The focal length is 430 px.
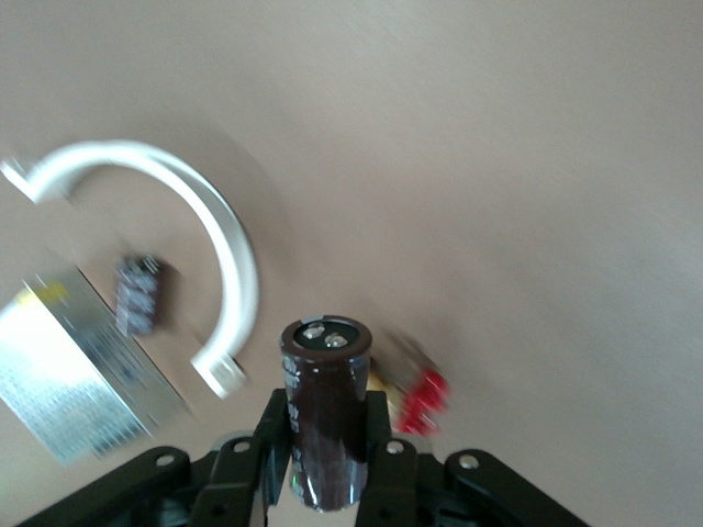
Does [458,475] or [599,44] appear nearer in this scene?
[458,475]

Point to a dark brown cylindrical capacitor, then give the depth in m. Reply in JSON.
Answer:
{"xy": [326, 395], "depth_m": 0.126}

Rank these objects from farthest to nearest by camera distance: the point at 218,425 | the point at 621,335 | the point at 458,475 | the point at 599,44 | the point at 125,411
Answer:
the point at 218,425 → the point at 125,411 → the point at 621,335 → the point at 599,44 → the point at 458,475

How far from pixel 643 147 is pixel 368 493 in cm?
20.6

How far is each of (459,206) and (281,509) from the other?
0.899ft

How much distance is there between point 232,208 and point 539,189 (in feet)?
0.580

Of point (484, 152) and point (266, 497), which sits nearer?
point (266, 497)

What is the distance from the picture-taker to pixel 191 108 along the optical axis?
248 mm

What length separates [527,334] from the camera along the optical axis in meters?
0.245

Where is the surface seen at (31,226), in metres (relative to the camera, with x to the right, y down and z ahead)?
(-0.234, -0.030, 0.305)

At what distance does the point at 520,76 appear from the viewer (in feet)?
0.674

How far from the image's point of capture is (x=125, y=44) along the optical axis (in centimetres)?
24.5

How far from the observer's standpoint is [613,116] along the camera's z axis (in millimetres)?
202

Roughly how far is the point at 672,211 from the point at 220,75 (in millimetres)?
248

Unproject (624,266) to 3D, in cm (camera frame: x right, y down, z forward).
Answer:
(14.1, -0.1, 22.2)

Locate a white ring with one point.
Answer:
(236,251)

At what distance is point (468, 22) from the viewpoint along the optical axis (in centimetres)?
20.3

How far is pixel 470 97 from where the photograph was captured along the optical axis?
21.3 centimetres

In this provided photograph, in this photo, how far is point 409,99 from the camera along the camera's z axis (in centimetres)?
22.0
